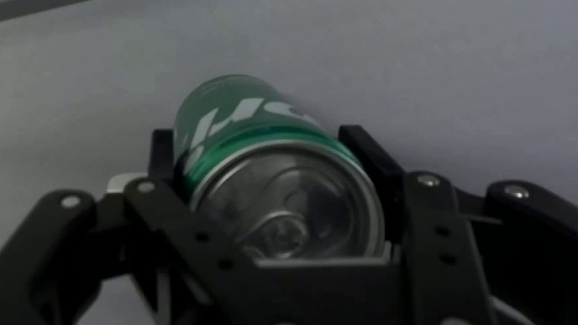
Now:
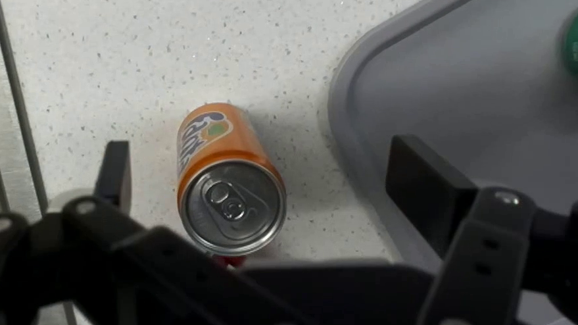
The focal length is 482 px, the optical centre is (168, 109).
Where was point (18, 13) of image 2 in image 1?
out of view
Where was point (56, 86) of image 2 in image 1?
out of view
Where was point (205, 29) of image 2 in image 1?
out of view
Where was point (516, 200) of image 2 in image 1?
on the gripper
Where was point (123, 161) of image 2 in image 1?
on the gripper
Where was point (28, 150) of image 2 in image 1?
out of view
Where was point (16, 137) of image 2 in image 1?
out of view
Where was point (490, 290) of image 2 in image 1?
on the gripper
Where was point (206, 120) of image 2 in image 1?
out of view
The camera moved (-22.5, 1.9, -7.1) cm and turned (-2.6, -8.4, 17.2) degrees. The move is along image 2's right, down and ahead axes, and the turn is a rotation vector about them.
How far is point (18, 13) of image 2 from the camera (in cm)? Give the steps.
In image 1: out of view, so can't triangulate
Estimated depth: about 32.6 cm
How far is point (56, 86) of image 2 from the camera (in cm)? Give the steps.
In image 1: out of view, so can't triangulate
Estimated depth: about 33.9 cm
